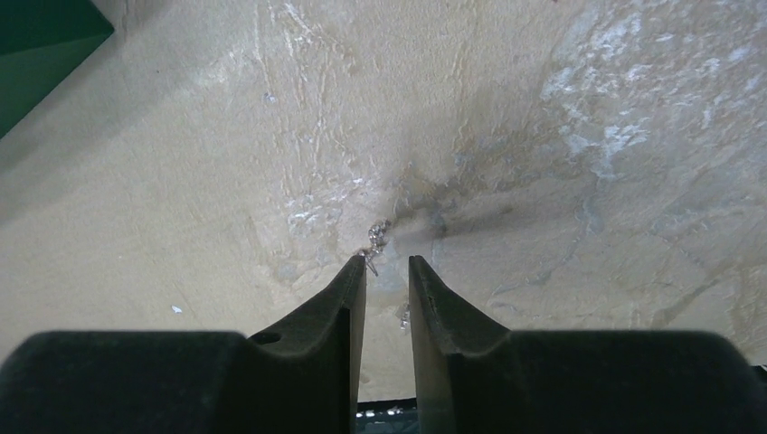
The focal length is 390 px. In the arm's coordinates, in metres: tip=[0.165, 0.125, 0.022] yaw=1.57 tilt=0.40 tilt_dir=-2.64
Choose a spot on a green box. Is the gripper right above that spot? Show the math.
Green box: pixel (54, 31)
Going straight down, the gripper lands at: (394, 239)
Gap right in the picture: about -0.101 m
Gap up in the picture: about 0.080 m
Picture right, in the arm's axes = (cos(yaw), sin(yaw)) = (cos(1.57), sin(1.57)) = (0.001, 1.000)
Picture up, in the arm's axes = (-sin(yaw), cos(yaw)) = (-1.000, 0.001)
Move = gap right * picture right + gap up * picture up = -0.101 * (0.001, 1.000) + 0.080 * (-1.000, 0.001) = (-0.080, -0.101) m
New position = tip + move = (0.165, 0.125) + (-0.080, -0.101) = (0.085, 0.024) m
Distance to move = sqrt((-0.080)^2 + (-0.101)^2) = 0.129 m
Lined up (within 0.02 m)? 0.129 >= 0.02, so no
